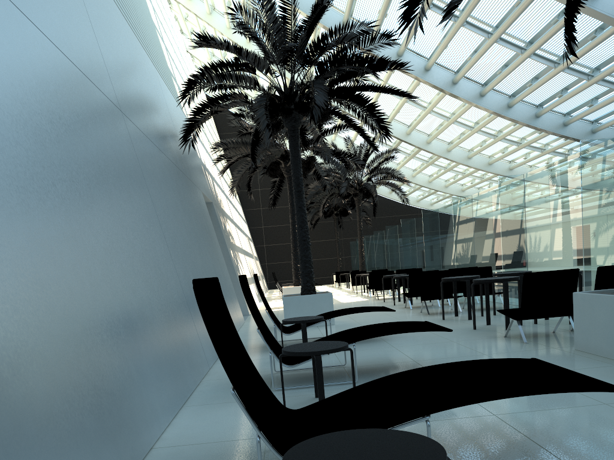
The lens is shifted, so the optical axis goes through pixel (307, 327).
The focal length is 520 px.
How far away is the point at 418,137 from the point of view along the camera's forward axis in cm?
2242

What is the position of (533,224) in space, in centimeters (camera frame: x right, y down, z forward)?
(438, -199, 1011)

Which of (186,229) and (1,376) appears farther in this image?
(186,229)

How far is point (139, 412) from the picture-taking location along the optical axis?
11.9ft

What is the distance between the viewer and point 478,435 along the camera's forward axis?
11.0 feet

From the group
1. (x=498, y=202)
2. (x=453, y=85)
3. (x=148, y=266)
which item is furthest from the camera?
(x=453, y=85)

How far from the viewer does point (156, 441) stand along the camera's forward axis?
150 inches

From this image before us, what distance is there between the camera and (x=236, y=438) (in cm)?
373

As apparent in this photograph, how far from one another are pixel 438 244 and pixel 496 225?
4271 mm

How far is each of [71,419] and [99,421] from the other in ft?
1.05

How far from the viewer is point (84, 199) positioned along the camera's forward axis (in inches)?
154

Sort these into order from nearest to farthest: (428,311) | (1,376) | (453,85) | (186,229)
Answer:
1. (1,376)
2. (186,229)
3. (428,311)
4. (453,85)

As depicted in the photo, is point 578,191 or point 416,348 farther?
point 578,191

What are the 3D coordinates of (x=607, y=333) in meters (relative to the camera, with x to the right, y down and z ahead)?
(3.02, 0.07, 5.24)

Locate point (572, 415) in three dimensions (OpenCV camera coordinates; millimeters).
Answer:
(1828, 607, 3594)

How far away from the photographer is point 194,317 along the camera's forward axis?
6690mm

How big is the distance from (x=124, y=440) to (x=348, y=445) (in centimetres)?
188

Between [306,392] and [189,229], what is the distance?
4.75 metres

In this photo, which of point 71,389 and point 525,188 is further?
point 525,188

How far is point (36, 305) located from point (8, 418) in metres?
0.74

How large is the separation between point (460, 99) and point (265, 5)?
30.6 ft

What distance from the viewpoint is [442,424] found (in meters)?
3.63

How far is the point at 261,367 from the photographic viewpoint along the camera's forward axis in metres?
6.45
